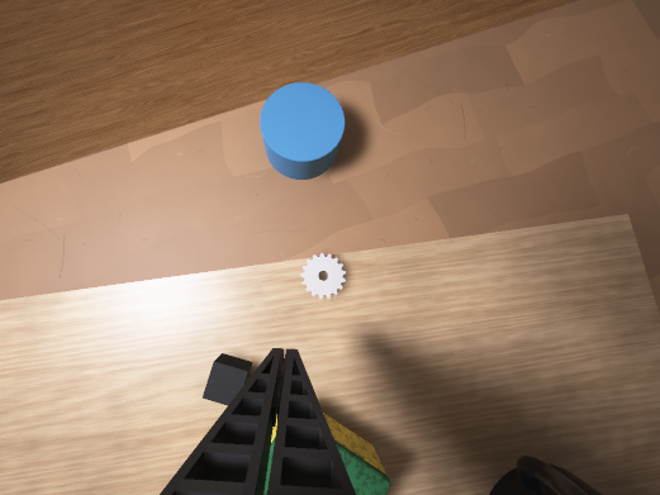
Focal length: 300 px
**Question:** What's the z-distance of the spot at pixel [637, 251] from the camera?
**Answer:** Approx. 26.9 cm

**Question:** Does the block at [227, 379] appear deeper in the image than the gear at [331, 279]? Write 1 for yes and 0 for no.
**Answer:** 0

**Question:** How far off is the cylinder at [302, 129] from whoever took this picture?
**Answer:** Approx. 20.7 cm

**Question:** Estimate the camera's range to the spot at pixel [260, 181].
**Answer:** Approx. 23.9 cm

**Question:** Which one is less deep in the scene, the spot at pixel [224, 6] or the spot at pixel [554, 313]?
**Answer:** The spot at pixel [554, 313]

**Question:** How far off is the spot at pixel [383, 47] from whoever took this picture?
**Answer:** Approx. 130.1 cm

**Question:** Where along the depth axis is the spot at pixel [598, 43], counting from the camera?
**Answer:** Approx. 29.1 cm

